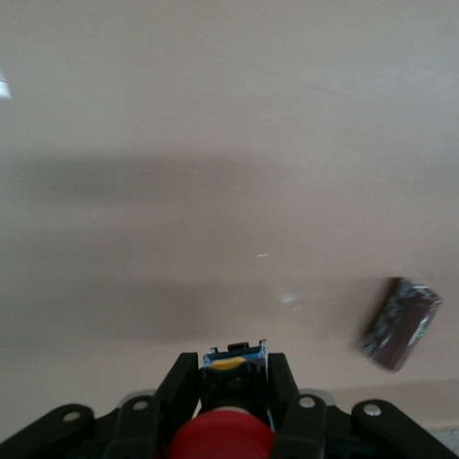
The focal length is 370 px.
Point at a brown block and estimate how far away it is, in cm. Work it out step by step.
Location: (402, 322)
Endpoints: (373, 362), (420, 283)
Size in the image = √((420 − 373)² + (362 − 283)²) = 92 px
Actual size ≈ 6.5 cm
Depth = focal length × actual size ÷ size in the image = 370 × 6.5 ÷ 92 = 26.1 cm
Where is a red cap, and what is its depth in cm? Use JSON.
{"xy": [223, 437], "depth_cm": 11.0}
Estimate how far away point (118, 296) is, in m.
0.263
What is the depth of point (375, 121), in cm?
23.7
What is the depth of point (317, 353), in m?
0.280
